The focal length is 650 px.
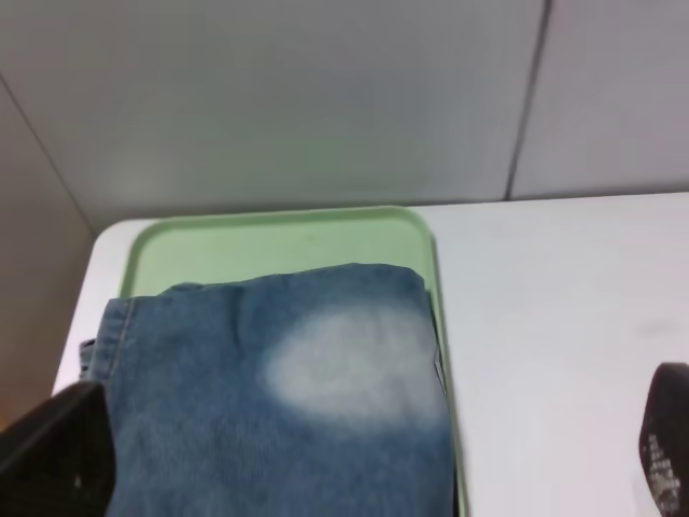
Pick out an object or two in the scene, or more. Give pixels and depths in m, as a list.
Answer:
- tray (281, 238): 0.594 m
- shorts (281, 400): 0.451 m

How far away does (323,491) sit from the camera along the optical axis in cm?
40.9

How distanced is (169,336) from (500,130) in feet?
0.98

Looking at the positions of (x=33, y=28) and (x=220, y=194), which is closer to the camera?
(x=33, y=28)

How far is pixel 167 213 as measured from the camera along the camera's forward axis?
0.61m

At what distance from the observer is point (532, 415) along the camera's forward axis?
1.571 feet

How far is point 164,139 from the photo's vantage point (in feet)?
1.76

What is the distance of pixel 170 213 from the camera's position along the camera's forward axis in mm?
616

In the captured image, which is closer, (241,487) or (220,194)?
(241,487)

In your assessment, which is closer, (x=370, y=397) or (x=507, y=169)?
(x=370, y=397)

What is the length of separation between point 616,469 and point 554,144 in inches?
9.90

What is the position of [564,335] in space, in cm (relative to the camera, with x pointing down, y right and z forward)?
(6.1, 17.2, 51.6)

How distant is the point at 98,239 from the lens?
0.60 metres

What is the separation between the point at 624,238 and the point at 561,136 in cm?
11.3

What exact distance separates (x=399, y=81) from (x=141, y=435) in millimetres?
305

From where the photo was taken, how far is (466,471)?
458mm

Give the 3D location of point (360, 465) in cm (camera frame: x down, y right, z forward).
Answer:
(13.3, 1.0, 41.8)

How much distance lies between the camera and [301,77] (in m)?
0.48
